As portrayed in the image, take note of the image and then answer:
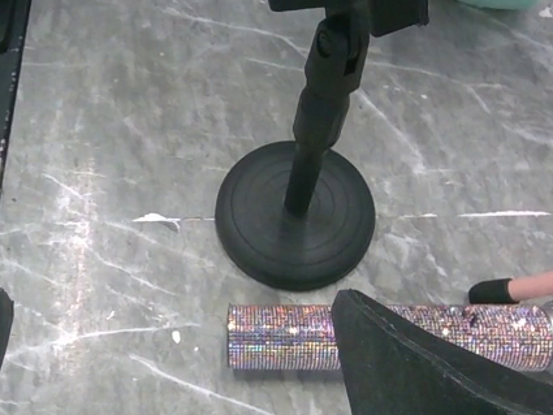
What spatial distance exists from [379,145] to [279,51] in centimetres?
11.4

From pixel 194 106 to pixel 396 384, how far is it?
36.2cm

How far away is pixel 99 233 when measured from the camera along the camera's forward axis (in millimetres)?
389

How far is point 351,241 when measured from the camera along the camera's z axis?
0.39 meters

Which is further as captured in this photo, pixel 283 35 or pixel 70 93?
pixel 283 35

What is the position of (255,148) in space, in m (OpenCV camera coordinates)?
(-0.017, -0.042, 0.418)

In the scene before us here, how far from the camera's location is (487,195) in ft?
1.40

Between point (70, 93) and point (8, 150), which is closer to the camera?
point (8, 150)

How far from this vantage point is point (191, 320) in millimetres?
369

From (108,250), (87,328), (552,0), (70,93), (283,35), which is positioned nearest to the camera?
(87,328)

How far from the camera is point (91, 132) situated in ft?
1.39

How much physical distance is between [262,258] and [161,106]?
0.15 m

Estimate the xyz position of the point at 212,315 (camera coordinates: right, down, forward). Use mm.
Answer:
(-43, 72, 372)

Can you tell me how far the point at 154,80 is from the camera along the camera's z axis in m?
0.45

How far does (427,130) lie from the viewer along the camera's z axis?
0.45 meters

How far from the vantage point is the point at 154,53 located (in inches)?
18.17

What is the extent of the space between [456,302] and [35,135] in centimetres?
32.7

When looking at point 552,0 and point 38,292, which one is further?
point 552,0

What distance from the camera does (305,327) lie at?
0.34 m

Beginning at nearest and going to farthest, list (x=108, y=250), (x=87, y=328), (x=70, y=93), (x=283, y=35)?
(x=87, y=328) → (x=108, y=250) → (x=70, y=93) → (x=283, y=35)

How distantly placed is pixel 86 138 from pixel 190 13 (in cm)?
14.6

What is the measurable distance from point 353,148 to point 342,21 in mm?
205

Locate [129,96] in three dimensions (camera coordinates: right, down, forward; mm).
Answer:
(-118, -88, 442)
